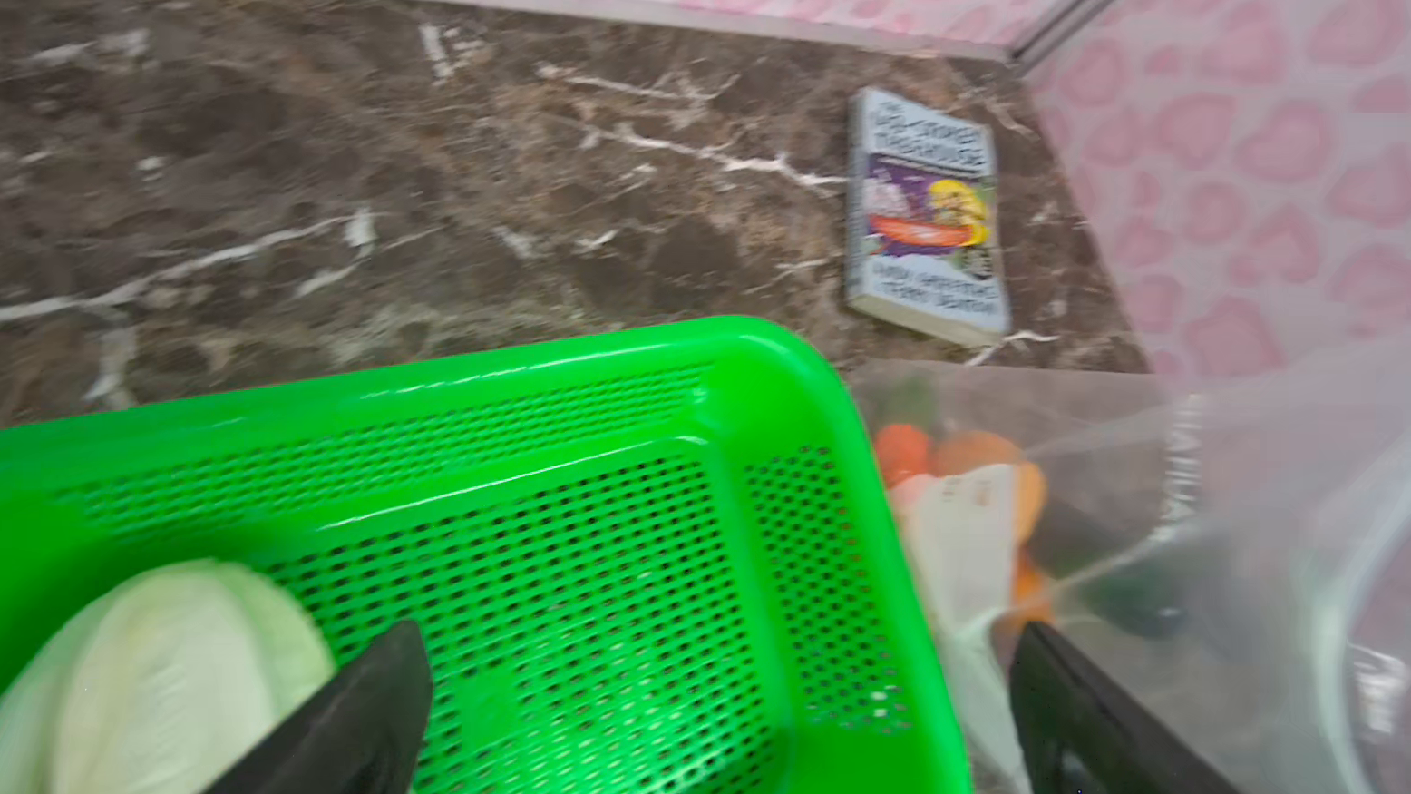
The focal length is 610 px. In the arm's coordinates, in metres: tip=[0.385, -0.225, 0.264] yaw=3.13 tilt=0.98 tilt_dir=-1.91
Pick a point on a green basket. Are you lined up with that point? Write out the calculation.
Green basket: at (613, 506)
Spot straight below the gripper: (489, 630)
Offset right in the picture ~ 0.057 m
Offset up in the picture ~ 0.057 m
Picture right, in the arm's axes = (cos(yaw), sin(yaw)) = (cos(3.13), sin(3.13)) = (-1.000, 0.012)
Picture up, in the arm's axes = (-sin(yaw), cos(yaw)) = (-0.012, -1.000)
Move = offset right * picture right + offset up * picture up = 0.057 * (-1.000, 0.012) + 0.057 * (-0.012, -1.000) = (-0.058, -0.056) m
Goal = tip + move = (0.385, -0.225) + (-0.058, -0.056) = (0.327, -0.281) m
Length of the move = sqrt((-0.058)**2 + (-0.056)**2) = 0.081 m
Lined up (within 0.02 m)? 0.081 >= 0.02, so no
